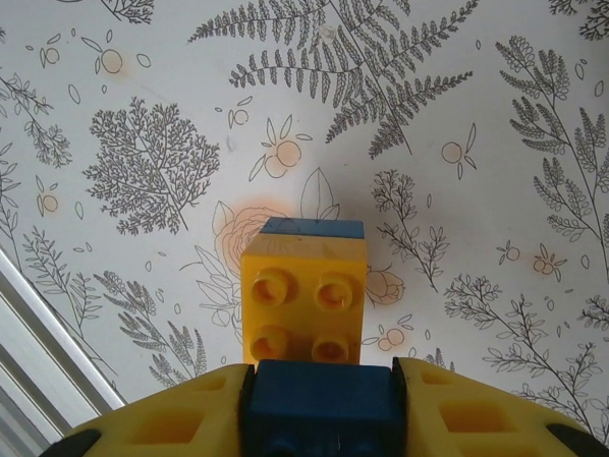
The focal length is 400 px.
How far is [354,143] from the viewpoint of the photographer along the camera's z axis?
0.163 m

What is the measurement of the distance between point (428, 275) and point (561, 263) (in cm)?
5.7

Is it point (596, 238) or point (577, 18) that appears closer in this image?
point (577, 18)

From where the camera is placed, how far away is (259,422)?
7.7 centimetres

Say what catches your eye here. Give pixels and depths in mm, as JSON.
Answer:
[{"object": "blue brick", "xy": [322, 419], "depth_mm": 76}]

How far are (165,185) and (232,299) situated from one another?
0.199 feet

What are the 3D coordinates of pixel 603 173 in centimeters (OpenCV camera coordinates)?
(12.0, -2.2, 15.5)

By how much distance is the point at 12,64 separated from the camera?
6.70 inches

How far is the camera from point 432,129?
0.158 meters

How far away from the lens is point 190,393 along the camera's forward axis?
3.02 inches

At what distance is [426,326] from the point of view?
0.598 ft

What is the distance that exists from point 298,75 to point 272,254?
3.55 inches

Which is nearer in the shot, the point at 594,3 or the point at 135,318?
the point at 594,3

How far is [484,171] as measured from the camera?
0.160 m

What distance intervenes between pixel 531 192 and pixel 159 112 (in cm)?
15.8

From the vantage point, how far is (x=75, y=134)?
176 millimetres

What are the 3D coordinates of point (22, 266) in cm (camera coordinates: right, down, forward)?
(-13.9, 1.9, 19.8)

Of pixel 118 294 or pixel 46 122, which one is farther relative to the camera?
pixel 118 294
